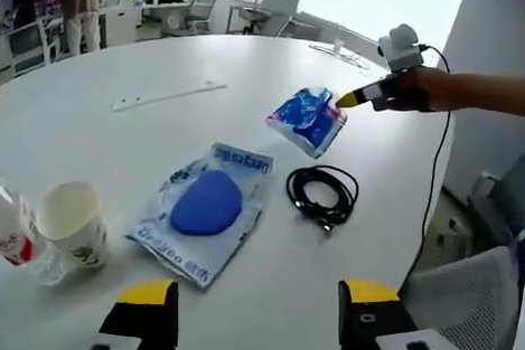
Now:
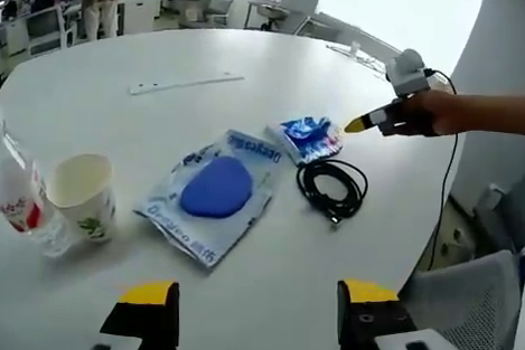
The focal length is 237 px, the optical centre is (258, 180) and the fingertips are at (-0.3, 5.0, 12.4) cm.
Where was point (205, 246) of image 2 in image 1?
[199, 265]
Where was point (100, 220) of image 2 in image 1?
[92, 248]
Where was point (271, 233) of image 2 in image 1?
[264, 246]
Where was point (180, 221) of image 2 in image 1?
[172, 242]
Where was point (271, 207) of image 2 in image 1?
[262, 220]
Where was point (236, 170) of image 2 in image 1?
[225, 184]
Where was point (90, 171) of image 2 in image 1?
[77, 201]
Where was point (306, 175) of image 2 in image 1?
[295, 183]
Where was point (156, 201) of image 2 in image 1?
[146, 223]
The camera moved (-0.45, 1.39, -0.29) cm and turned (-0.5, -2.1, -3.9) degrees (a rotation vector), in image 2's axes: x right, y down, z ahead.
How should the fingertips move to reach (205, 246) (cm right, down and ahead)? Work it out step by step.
Match in image 1: (199, 265)
Lens distortion: too large to triangulate
Depth ~ 24.0 cm
Right of the camera ~ -5.6 cm
Down from the camera ~ 7.0 cm
From the fingertips = (right, down, depth) - fingertips = (-5.6, 7.0, 24.0) - (-0.3, 5.0, 12.4) = (-5.3, 2.0, 11.6) cm
If I closed now, would that point be between the fingertips? no
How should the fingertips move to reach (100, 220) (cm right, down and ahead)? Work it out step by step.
Match in image 1: (92, 248)
Lens distortion: too large to triangulate
Depth ~ 19.1 cm
Right of the camera ~ -15.5 cm
Down from the camera ~ 3.9 cm
From the fingertips = (right, down, depth) - fingertips = (-15.5, 3.9, 19.1) - (-0.3, 5.0, 12.4) = (-15.2, -1.1, 6.7) cm
If I closed now, would that point be between the fingertips? no
